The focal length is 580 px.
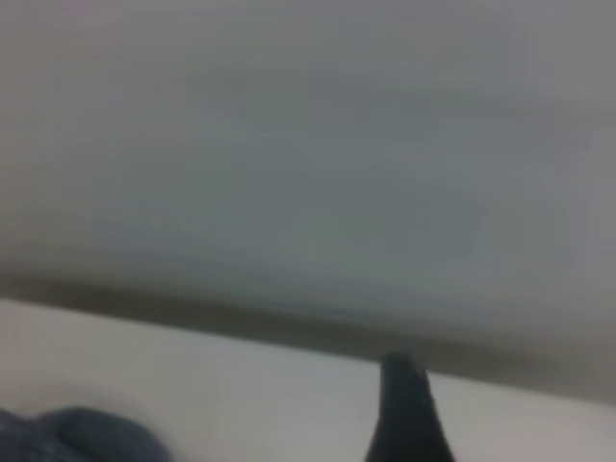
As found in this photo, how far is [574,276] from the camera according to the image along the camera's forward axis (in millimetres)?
551

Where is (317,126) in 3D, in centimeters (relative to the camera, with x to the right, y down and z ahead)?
(1.1, -8.9, 47.4)

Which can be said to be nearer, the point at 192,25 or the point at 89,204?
the point at 192,25

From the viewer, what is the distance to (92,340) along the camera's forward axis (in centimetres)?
60.5

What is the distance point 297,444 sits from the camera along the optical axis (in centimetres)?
55.9

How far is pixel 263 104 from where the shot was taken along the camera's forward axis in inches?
18.35

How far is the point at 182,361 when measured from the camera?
1.950 feet

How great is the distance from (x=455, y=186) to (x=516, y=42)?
132 mm

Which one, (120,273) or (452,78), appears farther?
(120,273)

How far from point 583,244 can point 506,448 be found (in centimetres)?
20.3

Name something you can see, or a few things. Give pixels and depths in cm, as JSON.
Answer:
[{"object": "pants", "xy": [77, 432], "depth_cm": 55.8}]

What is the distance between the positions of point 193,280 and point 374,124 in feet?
0.94

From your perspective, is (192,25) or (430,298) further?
(430,298)

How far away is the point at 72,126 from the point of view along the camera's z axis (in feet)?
1.69

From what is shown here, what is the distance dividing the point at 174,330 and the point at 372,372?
0.21m

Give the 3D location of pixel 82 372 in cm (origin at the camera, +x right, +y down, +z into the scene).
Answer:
(-22.0, 13.6, 59.0)

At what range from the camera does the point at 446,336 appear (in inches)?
24.93

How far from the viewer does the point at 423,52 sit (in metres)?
0.41
